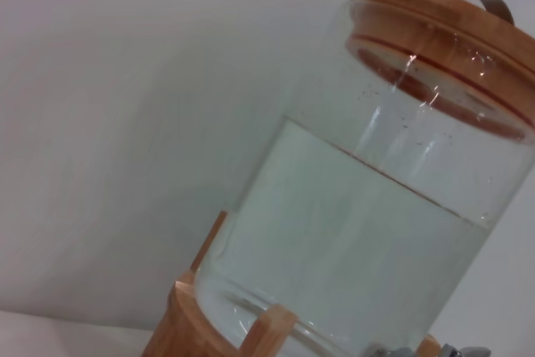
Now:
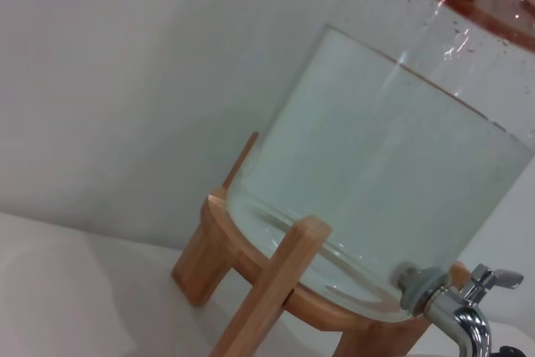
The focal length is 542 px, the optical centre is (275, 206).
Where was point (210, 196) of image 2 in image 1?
[178, 283]
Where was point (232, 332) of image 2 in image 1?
out of view
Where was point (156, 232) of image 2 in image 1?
[126, 314]
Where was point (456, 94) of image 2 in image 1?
[408, 182]
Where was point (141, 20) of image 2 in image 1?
[107, 111]
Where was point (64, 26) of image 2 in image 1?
[30, 120]
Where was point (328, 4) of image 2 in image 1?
[289, 87]
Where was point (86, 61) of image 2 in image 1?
[52, 152]
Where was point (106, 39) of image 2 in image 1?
[72, 131]
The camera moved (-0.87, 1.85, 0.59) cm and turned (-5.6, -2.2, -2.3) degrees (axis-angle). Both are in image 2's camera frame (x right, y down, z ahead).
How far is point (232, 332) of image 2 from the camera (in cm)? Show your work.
In image 1: out of view, so can't triangulate
Depth ≈ 27.2 cm
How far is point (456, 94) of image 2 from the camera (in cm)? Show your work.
In image 1: (408, 182)
Lens distortion: small
With the camera's turn undone = (408, 182) rotated by (5.6, 2.2, 2.3) degrees = (434, 134)
Shift in y = 134 − 94 = 40 px
Pixels from centre = 134 − 206 = -72 px
Depth = (focal length × move down − pixels from centre × move ahead) ÷ shift = (542 × 1.85 − (-72) × 0.59) ÷ 40 = (1002.7 − (-42.48)) ÷ 40 = 1045.18 ÷ 40 = 26.1 cm
